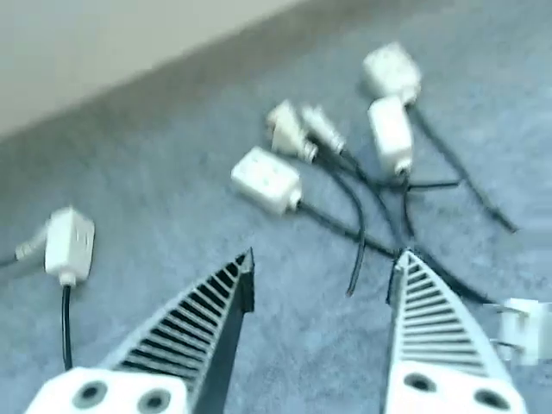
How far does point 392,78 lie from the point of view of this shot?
Roughly 29.9 cm
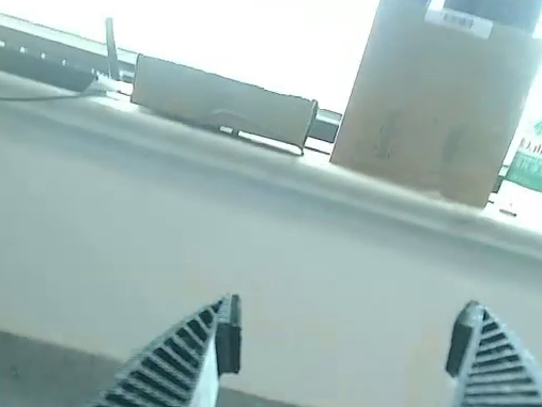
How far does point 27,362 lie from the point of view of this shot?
Roughly 46.5 cm
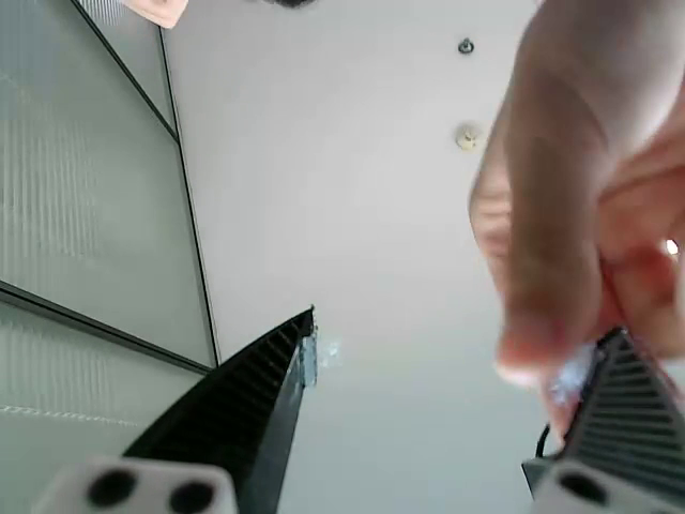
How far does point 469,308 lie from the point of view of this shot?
Roughly 185.5 cm
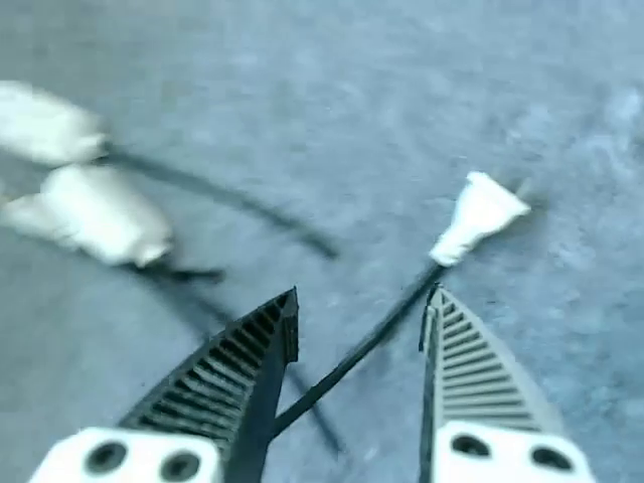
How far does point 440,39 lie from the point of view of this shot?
Roughly 18.4 cm
